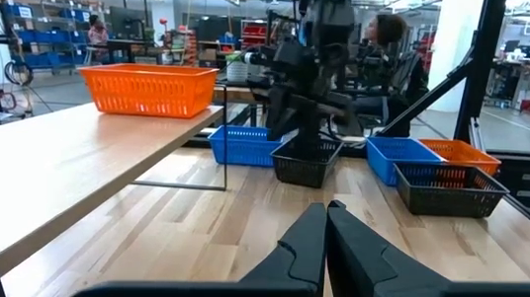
L/R offset from the jaws to the black basket located at (442, 189) = 200 mm to the right.
the black basket located at (442, 189) depth along approach from fingertips = 339 mm.
